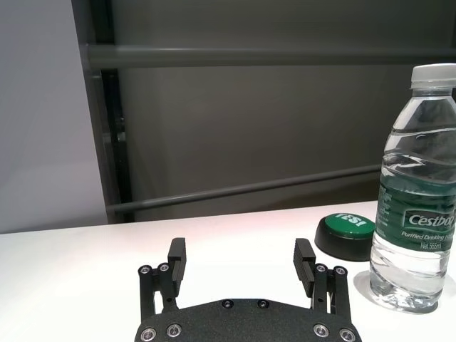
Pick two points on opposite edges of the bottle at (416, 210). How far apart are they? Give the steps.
Physical size ≈ 22.5 cm
Opposite edges: (404, 310), (434, 64)
Size in the image = √((434 - 404)² + (310 - 64)²) = 248 px
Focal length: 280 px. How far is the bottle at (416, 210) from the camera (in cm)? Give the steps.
Depth = focal length × physical size / size in the image = 280 × 22.5 / 248 = 25.4 cm
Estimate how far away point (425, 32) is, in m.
1.019
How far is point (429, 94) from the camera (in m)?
0.233
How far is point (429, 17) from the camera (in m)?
1.006
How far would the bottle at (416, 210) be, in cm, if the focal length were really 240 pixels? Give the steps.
Depth = focal length × physical size / size in the image = 240 × 22.5 / 248 = 21.8 cm
